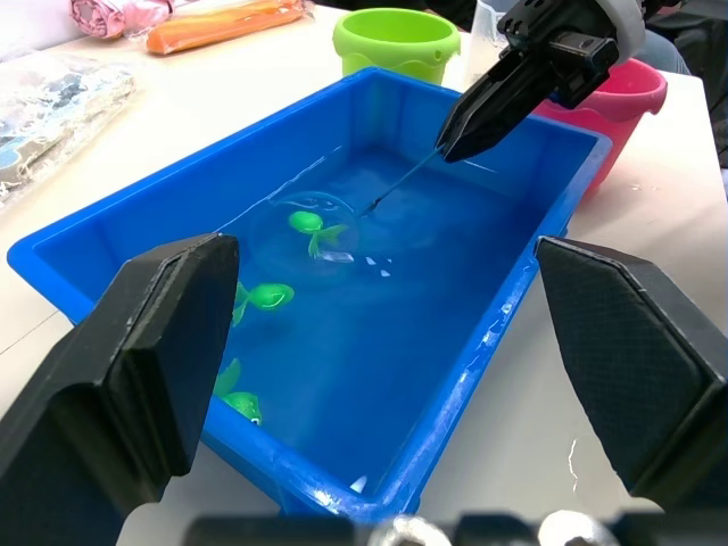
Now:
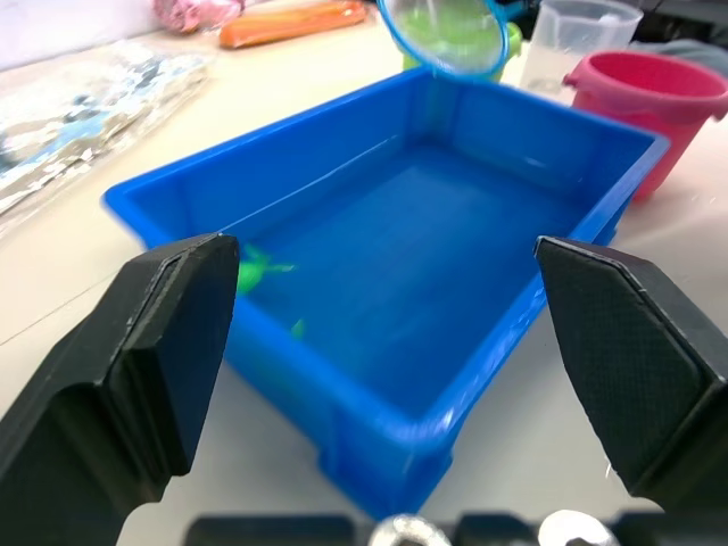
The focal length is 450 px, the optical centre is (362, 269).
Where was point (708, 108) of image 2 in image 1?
[643, 104]
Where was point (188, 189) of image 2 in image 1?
[113, 232]
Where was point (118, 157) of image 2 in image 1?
[38, 189]
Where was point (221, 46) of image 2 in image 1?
[149, 53]
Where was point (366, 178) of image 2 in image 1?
[313, 194]
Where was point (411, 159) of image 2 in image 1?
[358, 170]
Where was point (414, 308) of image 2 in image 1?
[372, 337]
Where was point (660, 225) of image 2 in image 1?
[609, 221]
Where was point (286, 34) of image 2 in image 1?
[219, 37]
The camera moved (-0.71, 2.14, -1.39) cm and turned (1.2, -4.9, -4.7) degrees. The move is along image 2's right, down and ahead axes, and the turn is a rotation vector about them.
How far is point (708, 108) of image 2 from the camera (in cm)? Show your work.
Match in image 1: (643, 104)
Lens distortion: small
With the camera's turn undone = (643, 104) rotated by (-1.2, 4.9, 4.7) degrees = (711, 131)
Shift in y = 131 - 108 = 23 px
Pixels from centre = 131 - 269 = -138 px
Depth = (focal length * move down - pixels from centre * move ahead) / shift = (450 * 2.14 - (-138) * (-1.39)) / 23 = (963 - 191.82) / 23 = 771.18 / 23 = 33.5 cm
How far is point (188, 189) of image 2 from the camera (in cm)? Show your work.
Match in image 1: (113, 232)
Lens distortion: small
With the camera's turn undone = (113, 232) rotated by (-1.2, 4.9, 4.7) degrees = (165, 225)
Shift in y = 225 - 189 = 36 px
Pixels from centre = 225 - 269 = -44 px
Depth = (focal length * move down - pixels from centre * move ahead) / shift = (450 * 2.14 - (-44) * (-1.39)) / 36 = (963 - 61.16) / 36 = 901.84 / 36 = 25.1 cm
